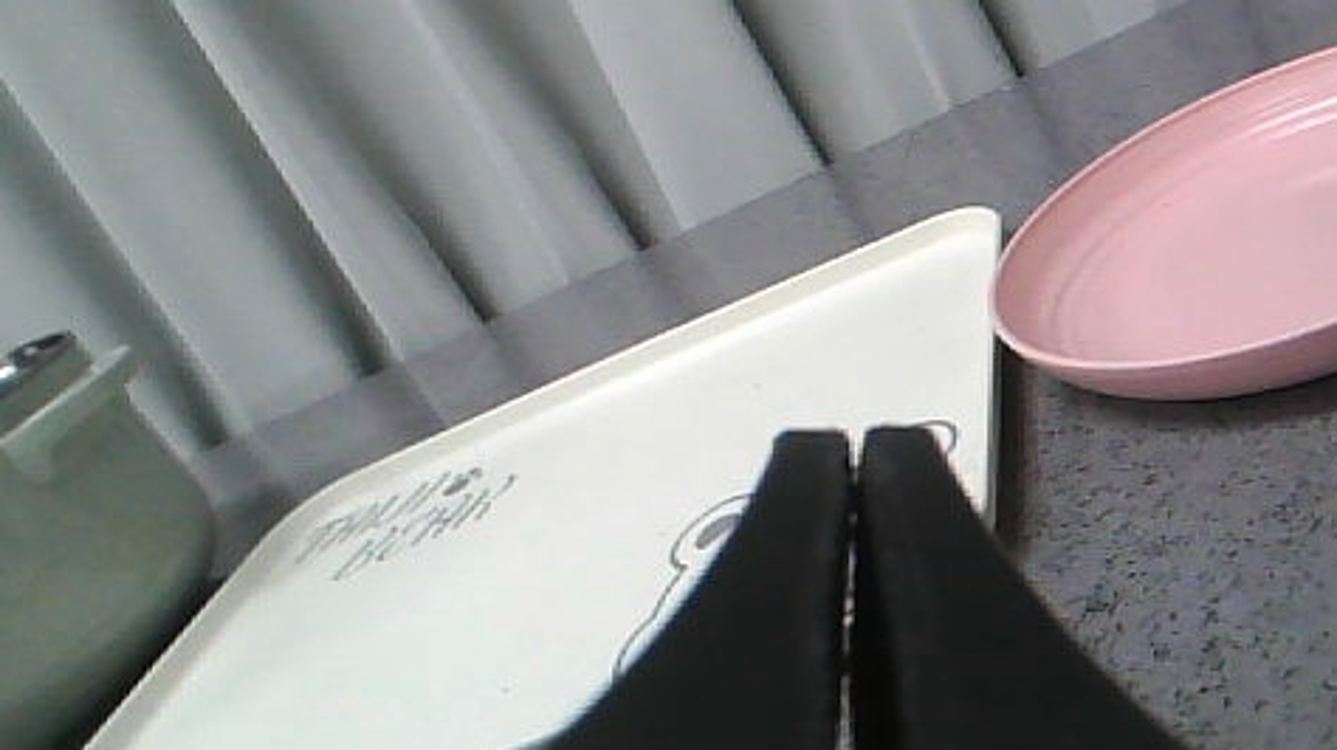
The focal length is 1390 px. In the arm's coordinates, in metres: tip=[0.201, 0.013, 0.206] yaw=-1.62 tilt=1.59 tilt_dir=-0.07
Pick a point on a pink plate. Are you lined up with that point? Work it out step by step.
Pink plate: at (1318, 212)
Where the gripper would land, going straight down: below the image
Error right in the image ≈ 0.092 m
Error up in the image ≈ 0.314 m
Image right, in the arm's axes = (cos(yaw), sin(yaw)) = (cos(-1.62), sin(-1.62)) = (-0.049, -0.999)
Image up, in the arm's axes = (-sin(yaw), cos(yaw)) = (0.999, -0.049)
Move = error right × image right + error up × image up = 0.092 × (-0.049, -0.999) + 0.314 × (0.999, -0.049) = (0.309, -0.107) m
Goal = tip + move = (0.201, 0.013) + (0.309, -0.107) = (0.510, -0.094) m
Length of the move = √(0.309² + (-0.107)²) = 0.327 m
Lined up (within 0.02 m)? 0.327 ≥ 0.02, so no
